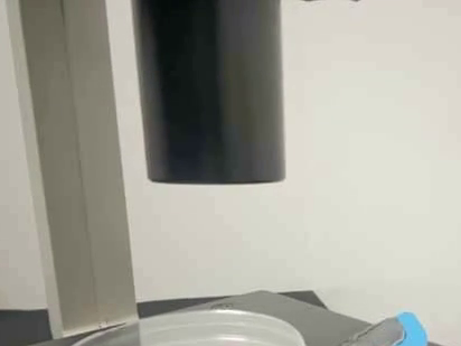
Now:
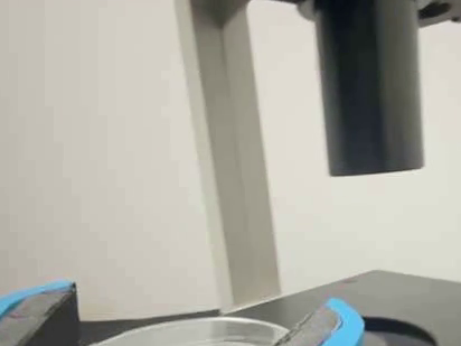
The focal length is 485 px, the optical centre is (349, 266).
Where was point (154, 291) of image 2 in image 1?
[41, 285]
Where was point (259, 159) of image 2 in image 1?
[99, 150]
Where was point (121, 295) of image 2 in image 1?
[1, 287]
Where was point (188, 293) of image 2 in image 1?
hidden
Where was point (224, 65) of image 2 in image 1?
[45, 24]
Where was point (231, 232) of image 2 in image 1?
[57, 242]
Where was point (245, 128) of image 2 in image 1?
[78, 108]
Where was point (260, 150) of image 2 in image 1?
[100, 138]
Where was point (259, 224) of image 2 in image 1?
[100, 232]
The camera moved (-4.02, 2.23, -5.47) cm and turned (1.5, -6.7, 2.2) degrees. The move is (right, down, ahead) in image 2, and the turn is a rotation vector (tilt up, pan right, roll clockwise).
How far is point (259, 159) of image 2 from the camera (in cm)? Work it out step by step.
Match in image 1: (99, 150)
Lens distortion: small
Corrected for the turn = (99, 150) rotated by (-1.5, 6.7, -2.2) degrees = (164, 177)
Parallax in x = 164 - 259 = -95 px
Pixels from centre = 164 - 349 = -185 px
Depth = (focal length · move right - pixels from centre · move ahead) / parallax = (485 · (-4.02) - (-185) · (-5.47)) / (-95) = (-1949.7 - 1011.95) / (-95) = -2961.65 / (-95) = 31.2 cm
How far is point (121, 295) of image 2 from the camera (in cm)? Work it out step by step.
Match in image 1: (1, 287)
Lens distortion: too large to triangulate
Depth by eye ≈ 90.1 cm
